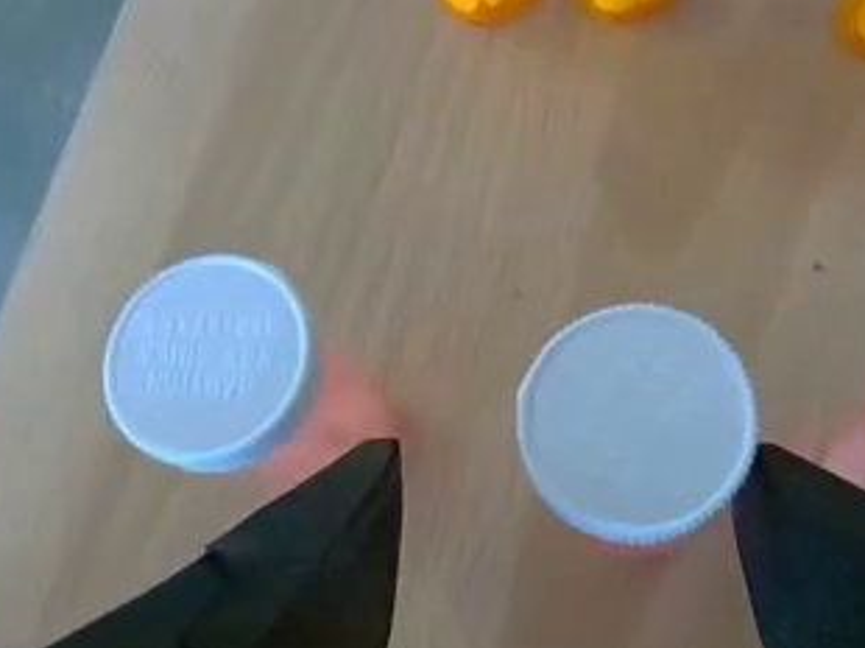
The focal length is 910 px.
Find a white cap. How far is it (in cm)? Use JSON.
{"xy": [637, 406], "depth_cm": 9.9}
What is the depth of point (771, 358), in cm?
15.8
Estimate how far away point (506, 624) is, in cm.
15.0
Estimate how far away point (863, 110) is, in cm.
17.0
